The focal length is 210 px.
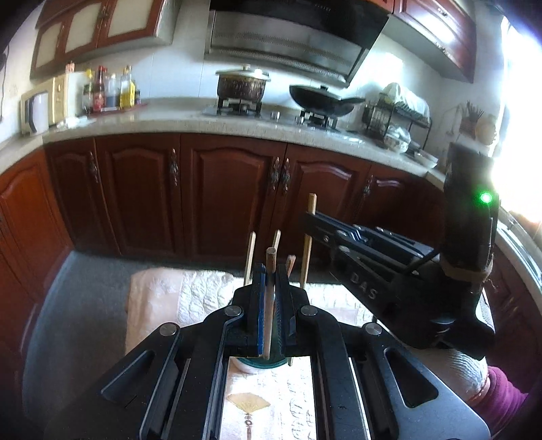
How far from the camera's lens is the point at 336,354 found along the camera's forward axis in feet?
0.181

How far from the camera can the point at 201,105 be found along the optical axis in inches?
36.71

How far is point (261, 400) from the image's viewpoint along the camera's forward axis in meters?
0.263

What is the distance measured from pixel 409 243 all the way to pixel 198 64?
4.318 ft

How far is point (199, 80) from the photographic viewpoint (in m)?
0.975

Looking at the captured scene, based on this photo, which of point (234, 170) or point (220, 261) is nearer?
point (234, 170)

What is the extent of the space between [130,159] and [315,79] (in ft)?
3.631

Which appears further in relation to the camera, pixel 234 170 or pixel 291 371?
pixel 234 170

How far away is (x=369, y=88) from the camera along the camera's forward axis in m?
1.066

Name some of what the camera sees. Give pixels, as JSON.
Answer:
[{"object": "upright brown chopstick", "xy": [270, 298]}]

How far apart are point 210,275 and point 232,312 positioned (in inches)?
14.13

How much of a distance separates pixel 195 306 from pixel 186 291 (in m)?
0.036

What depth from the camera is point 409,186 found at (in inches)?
36.40

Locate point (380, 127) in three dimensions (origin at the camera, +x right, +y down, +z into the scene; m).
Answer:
(0.740, -0.619, 1.131)

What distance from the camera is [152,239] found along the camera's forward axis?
0.924 m

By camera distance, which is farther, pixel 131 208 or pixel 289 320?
pixel 131 208

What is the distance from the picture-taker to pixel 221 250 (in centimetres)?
101.9

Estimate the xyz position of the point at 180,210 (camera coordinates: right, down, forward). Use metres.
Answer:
(-0.381, -0.049, 0.851)
